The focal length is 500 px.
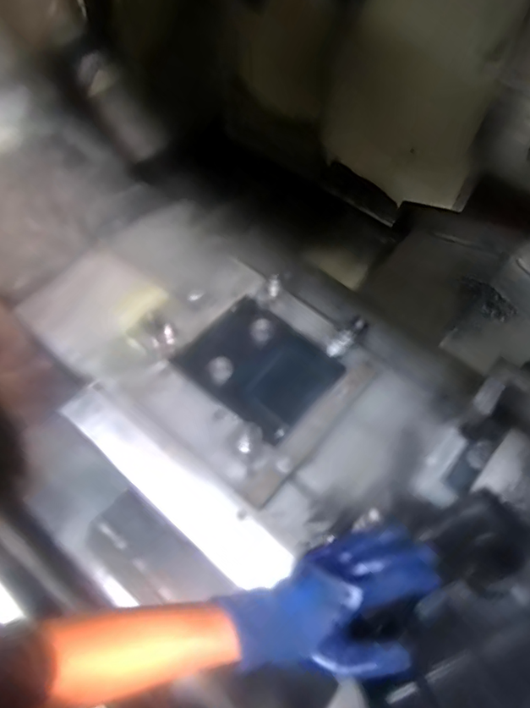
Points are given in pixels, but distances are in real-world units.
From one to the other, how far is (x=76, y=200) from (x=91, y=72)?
0.391 meters

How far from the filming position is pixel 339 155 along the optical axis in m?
1.688

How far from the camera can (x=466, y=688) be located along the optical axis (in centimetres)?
39.9

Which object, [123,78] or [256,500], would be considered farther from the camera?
[123,78]

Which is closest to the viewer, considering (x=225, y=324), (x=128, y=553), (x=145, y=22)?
(x=225, y=324)

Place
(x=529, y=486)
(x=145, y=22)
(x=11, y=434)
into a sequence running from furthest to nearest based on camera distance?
1. (x=145, y=22)
2. (x=11, y=434)
3. (x=529, y=486)

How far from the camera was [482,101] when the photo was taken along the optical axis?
52.65 inches

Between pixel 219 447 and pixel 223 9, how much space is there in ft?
4.780

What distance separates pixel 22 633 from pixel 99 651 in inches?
2.33

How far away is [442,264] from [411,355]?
711mm

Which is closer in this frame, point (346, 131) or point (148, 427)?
point (148, 427)

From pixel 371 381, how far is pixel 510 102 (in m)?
0.909

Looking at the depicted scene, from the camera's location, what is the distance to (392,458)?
2.705ft

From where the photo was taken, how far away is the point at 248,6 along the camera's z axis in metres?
1.618

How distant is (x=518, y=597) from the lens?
0.439 meters

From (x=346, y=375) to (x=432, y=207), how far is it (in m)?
0.918

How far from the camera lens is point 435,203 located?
1.572 m

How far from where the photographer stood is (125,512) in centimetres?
109.0

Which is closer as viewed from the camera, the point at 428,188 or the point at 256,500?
the point at 256,500

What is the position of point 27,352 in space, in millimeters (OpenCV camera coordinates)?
(-759, -5, 1584)

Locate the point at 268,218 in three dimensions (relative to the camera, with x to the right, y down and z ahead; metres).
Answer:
(0.013, -0.526, 1.958)

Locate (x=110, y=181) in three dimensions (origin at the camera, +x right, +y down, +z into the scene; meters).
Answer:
(-0.498, -0.554, 1.615)

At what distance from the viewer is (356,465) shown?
816mm
